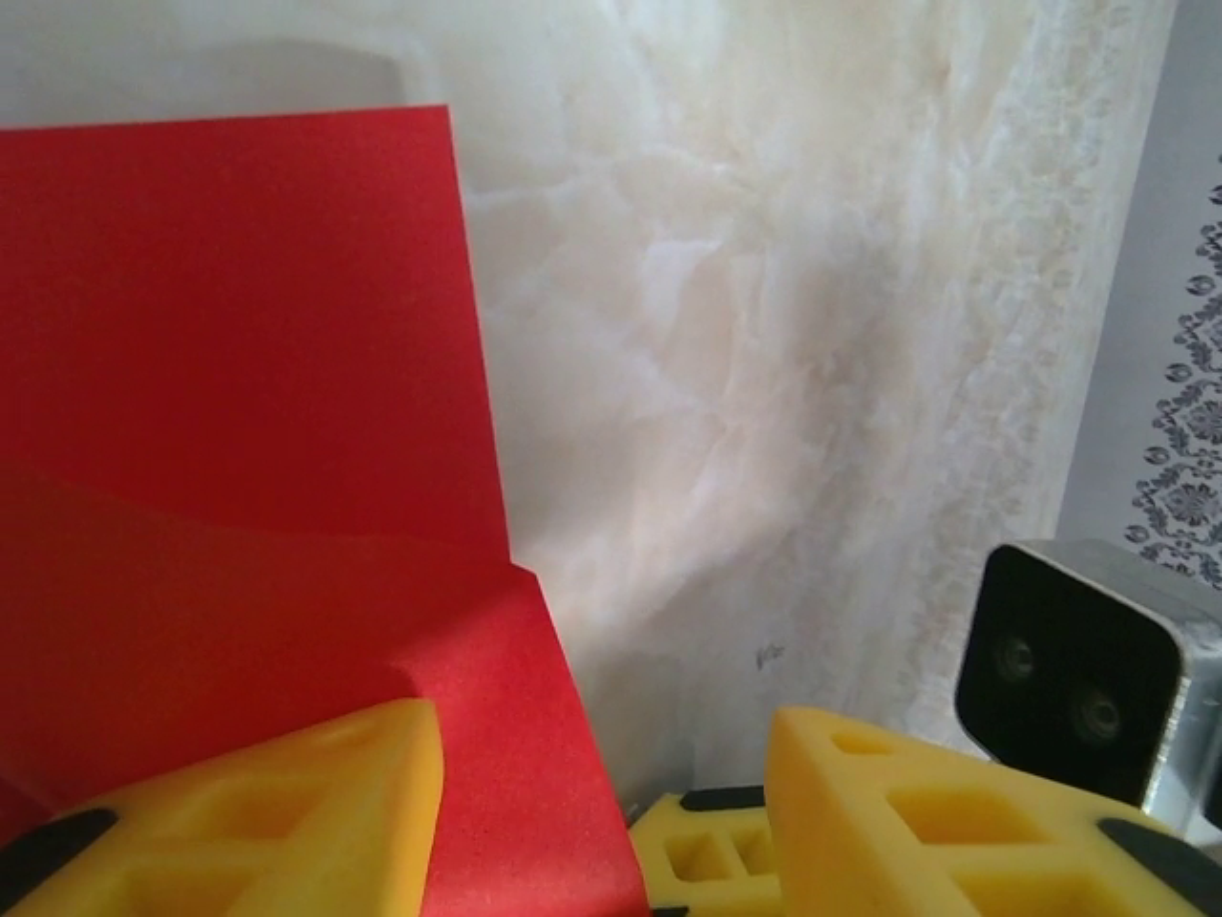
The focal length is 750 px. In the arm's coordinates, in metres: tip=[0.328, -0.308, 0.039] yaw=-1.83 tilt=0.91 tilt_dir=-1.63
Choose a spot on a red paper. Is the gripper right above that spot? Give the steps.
Red paper: at (239, 335)
Where the gripper would land: (522, 697)
Error right in the image ≈ -0.030 m
Error up in the image ≈ 0.051 m
Image right, in the arm's axes = (cos(yaw), sin(yaw)) = (cos(-1.83), sin(-1.83)) = (-0.256, -0.967)
Image up, in the arm's axes = (-sin(yaw), cos(yaw)) = (0.967, -0.256)
Move = error right × image right + error up × image up = -0.030 × (-0.256, -0.967) + 0.051 × (0.967, -0.256) = (0.057, 0.016) m
Target = tip + move = (0.328, -0.308) + (0.057, 0.016) = (0.385, -0.292) m
Distance to move = √(0.057² + 0.016²) = 0.059 m
Lined up (within 0.02 m)? 0.059 ≥ 0.02, so no
